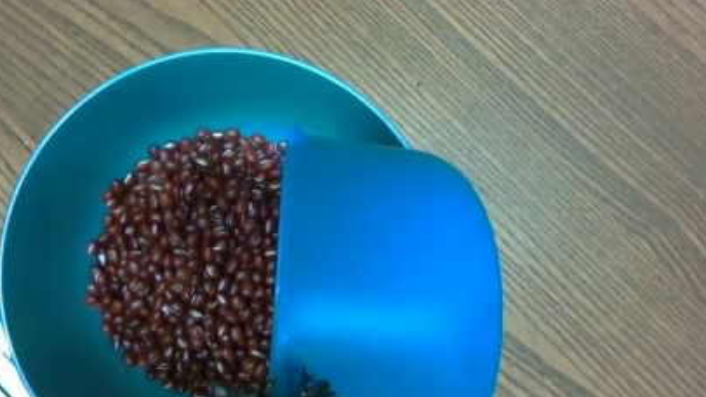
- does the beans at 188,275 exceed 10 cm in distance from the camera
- yes
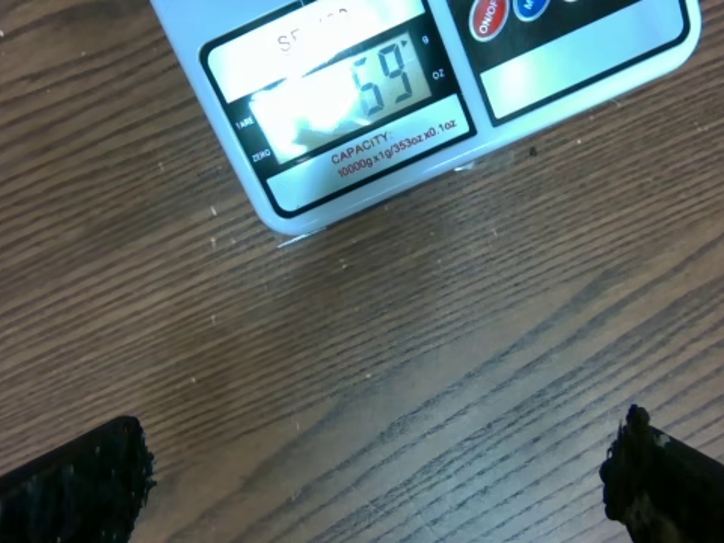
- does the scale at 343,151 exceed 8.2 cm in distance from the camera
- yes
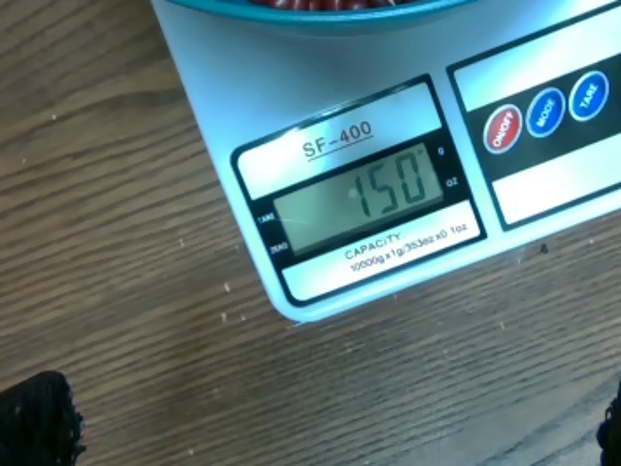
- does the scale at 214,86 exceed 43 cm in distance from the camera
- no
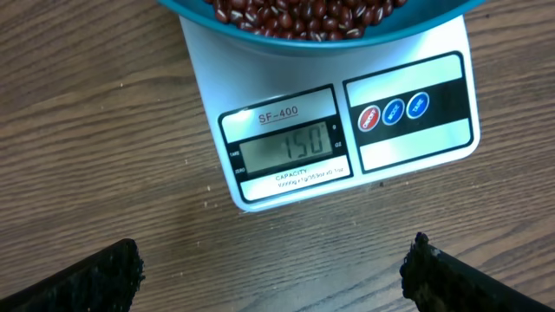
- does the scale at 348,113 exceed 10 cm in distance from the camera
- yes
